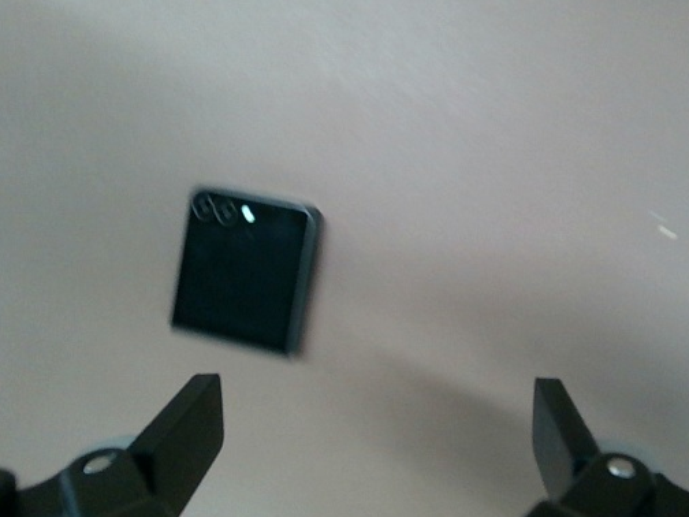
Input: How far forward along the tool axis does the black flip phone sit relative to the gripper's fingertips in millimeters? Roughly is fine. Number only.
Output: 129
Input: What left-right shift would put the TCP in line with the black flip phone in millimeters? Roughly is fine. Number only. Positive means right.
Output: -83
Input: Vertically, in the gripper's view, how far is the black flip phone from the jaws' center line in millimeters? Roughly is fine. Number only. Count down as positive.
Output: -7
